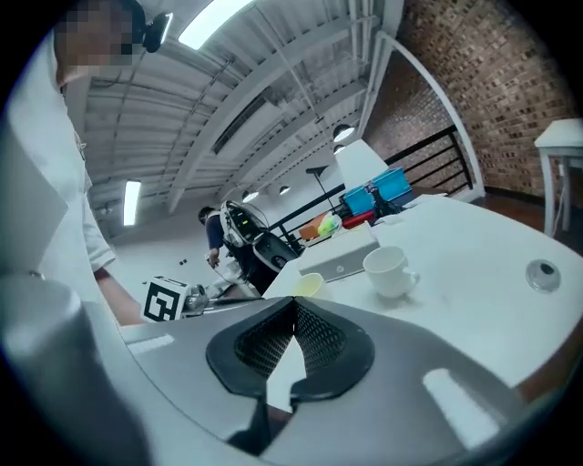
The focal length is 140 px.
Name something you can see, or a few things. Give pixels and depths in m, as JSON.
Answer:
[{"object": "yellow cup", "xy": [308, 284], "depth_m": 0.302}, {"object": "white cup", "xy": [389, 270], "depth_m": 0.187}]

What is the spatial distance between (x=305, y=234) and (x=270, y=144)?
137.72 inches

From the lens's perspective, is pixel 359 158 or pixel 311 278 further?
pixel 359 158

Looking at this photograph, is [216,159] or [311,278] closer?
[311,278]

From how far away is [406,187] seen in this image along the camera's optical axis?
65.5 cm

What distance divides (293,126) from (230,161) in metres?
1.890

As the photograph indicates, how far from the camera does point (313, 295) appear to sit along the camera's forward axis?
0.736 feet

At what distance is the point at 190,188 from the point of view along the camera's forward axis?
3.170 m

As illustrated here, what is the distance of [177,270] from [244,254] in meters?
3.073

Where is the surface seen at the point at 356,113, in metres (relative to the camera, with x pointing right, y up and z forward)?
(2.135, 3.893, 3.545)

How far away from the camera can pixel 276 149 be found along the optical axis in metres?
3.529

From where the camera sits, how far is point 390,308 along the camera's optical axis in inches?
7.72

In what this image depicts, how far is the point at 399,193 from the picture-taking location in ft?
2.250

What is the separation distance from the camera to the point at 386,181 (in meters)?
0.701

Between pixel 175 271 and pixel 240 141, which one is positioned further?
pixel 175 271

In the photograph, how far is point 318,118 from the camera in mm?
2587

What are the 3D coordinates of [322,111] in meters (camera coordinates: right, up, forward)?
(0.690, 2.782, 2.620)

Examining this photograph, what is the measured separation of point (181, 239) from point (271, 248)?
3.433 metres
